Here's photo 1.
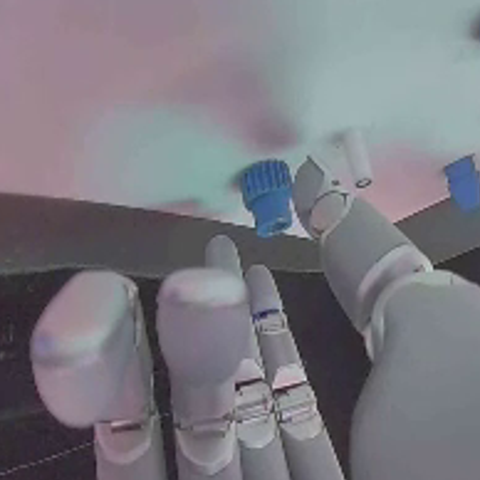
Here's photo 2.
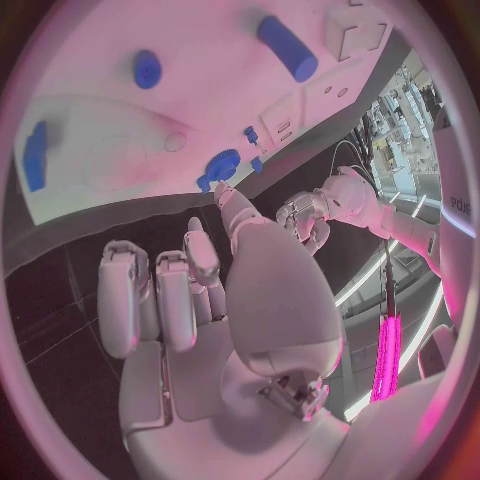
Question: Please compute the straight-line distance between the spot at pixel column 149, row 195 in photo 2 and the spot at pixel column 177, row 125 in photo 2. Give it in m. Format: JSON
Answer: {"estimate_m": 0.107}

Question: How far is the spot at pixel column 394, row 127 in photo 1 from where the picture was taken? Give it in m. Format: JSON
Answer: {"estimate_m": 0.135}

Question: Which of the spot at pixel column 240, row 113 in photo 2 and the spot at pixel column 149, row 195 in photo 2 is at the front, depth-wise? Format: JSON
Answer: {"estimate": "spot at pixel column 240, row 113 in photo 2"}

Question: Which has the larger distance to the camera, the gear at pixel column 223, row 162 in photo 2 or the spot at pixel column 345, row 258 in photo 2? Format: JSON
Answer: {"estimate": "spot at pixel column 345, row 258 in photo 2"}

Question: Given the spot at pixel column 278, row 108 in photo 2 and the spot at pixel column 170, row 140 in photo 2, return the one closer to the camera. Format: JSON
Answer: {"estimate": "spot at pixel column 170, row 140 in photo 2"}

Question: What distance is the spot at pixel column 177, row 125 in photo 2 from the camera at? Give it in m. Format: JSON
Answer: {"estimate_m": 0.100}

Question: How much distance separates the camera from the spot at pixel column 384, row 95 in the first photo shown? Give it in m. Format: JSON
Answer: {"estimate_m": 0.114}

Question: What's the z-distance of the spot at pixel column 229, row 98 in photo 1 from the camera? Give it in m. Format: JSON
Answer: {"estimate_m": 0.105}

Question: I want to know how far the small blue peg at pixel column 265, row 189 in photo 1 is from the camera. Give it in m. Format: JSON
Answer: {"estimate_m": 0.135}

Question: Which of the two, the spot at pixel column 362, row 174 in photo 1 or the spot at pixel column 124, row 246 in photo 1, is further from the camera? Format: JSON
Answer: {"estimate": "spot at pixel column 124, row 246 in photo 1"}

